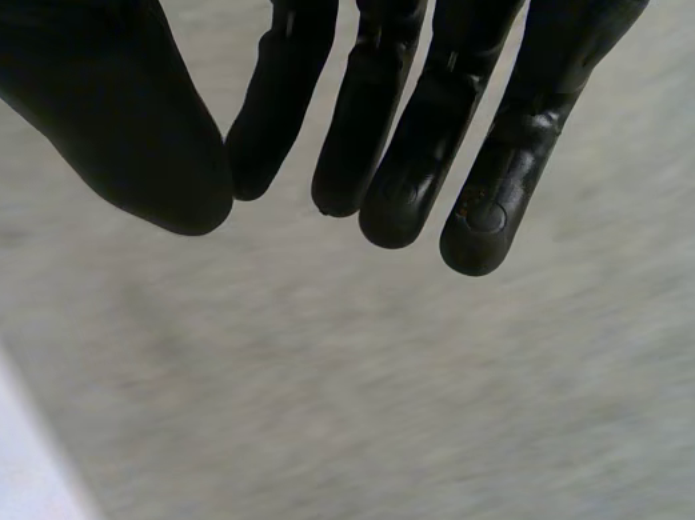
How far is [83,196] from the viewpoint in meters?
0.542

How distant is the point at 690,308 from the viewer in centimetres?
62.1

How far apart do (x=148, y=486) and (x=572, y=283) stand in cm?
52.3

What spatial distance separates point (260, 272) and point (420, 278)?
0.175 meters

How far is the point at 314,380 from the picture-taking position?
578 millimetres

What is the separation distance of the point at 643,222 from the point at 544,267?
0.407 feet

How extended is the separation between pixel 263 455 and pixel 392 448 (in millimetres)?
145

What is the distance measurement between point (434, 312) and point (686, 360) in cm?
30.0

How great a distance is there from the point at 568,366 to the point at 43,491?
57.3 cm

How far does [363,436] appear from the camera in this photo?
1.929 ft

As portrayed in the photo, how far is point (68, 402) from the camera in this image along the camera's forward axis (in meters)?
0.552

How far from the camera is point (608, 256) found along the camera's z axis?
0.607 m

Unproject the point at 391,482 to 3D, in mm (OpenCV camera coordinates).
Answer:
(49, 250, 594)

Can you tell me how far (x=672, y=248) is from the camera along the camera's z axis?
24.19 inches

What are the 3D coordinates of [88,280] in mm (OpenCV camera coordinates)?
(-278, 22, 546)

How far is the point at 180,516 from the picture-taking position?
57.2 centimetres

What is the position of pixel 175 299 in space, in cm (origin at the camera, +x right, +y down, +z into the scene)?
(-18.6, 4.3, 55.7)

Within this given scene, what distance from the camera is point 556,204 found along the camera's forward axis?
59.7 centimetres
